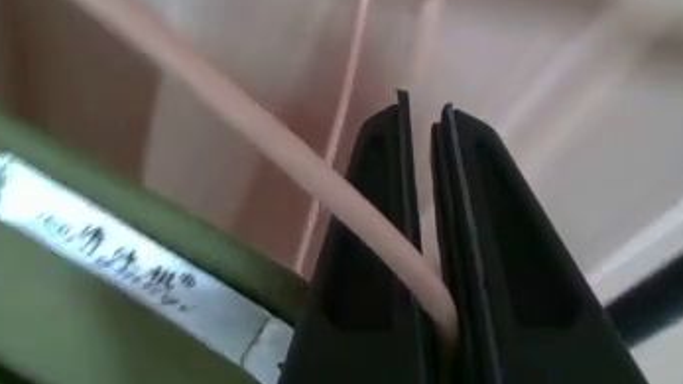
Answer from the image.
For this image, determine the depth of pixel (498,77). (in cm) roughly 45.9cm
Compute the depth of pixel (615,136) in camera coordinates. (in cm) roughly 53.0cm
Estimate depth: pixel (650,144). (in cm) roughly 54.8cm
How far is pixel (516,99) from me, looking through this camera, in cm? roughly 47.8cm
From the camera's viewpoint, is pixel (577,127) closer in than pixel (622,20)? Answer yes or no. no
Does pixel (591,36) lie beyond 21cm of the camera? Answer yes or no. yes
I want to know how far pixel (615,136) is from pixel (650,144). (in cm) roughly 4.4cm
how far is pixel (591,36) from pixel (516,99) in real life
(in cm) roughly 7.2cm
